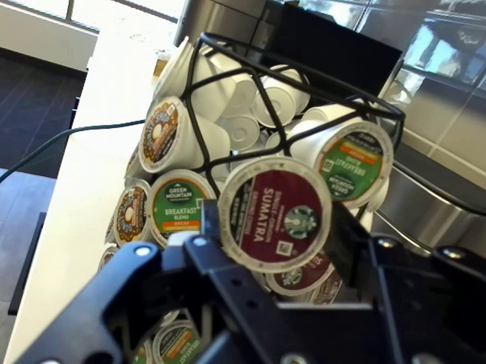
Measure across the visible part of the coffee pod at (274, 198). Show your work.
True size ≈ 5.0 cm
Opposite edges: (271, 156), (280, 273)
Size in pixels = √((280 − 271)² + (273 − 156)²) = 117 px
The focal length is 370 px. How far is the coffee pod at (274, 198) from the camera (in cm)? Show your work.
Distance = focal length × true size / size in pixels = 370 × 5.0 / 117 = 15.8 cm
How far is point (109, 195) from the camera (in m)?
0.535
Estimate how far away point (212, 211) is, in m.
0.149
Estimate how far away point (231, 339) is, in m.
0.083
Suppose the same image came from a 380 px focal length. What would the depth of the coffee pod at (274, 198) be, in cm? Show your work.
Distance = focal length × true size / size in pixels = 380 × 5.0 / 117 = 16.2 cm
